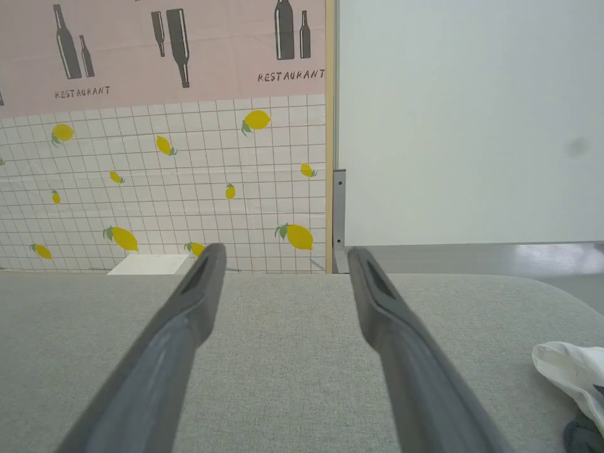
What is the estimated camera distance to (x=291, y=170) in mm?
895

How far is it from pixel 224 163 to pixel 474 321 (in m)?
0.738

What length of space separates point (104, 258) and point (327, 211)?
0.795m

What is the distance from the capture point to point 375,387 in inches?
10.92

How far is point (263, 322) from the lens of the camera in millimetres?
361

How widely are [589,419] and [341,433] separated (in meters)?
0.191

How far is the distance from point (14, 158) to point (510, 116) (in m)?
1.561

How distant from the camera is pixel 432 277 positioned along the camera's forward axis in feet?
1.550

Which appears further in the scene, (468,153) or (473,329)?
(468,153)

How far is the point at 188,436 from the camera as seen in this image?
0.235m

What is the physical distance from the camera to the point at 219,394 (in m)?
0.271

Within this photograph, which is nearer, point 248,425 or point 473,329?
point 248,425

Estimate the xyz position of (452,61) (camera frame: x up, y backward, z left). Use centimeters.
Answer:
(47.8, -92.5, -43.6)

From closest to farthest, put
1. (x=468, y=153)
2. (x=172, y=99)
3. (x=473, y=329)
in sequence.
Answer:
(x=473, y=329) < (x=172, y=99) < (x=468, y=153)

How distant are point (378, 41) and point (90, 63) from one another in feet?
2.675

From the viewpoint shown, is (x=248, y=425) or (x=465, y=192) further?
(x=465, y=192)

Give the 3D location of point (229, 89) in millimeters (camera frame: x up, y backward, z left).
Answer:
(369, -819, 195)

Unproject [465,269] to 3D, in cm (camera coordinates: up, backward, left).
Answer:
(-15.9, -118.6, -59.9)

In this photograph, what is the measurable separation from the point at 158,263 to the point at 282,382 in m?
0.817

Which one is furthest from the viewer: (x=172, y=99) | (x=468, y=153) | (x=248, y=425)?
(x=468, y=153)

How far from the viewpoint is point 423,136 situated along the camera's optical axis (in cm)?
101.2

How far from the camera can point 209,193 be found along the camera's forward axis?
931 mm

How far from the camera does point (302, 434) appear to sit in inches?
9.38
